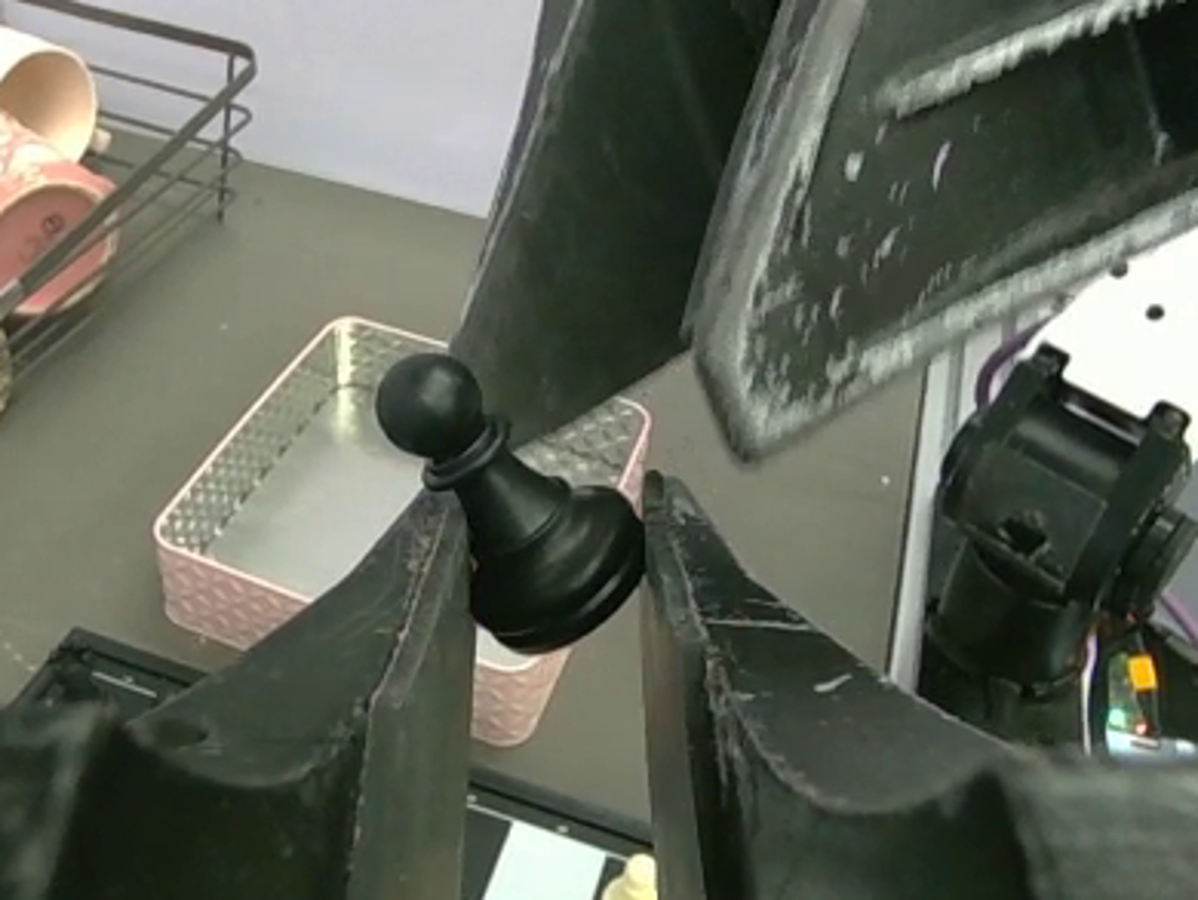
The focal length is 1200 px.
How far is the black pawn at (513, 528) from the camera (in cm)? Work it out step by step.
True size ≈ 3.2 cm
Opposite edges: (378, 418), (613, 611)
Size in the image = √((613 - 378)² + (611 - 418)²) = 304 px
Depth = focal length · true size / size in the image = 1200 · 3.2 / 304 = 12.6 cm
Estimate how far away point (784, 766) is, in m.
0.062
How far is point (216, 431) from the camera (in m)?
0.611
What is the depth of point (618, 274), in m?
0.149
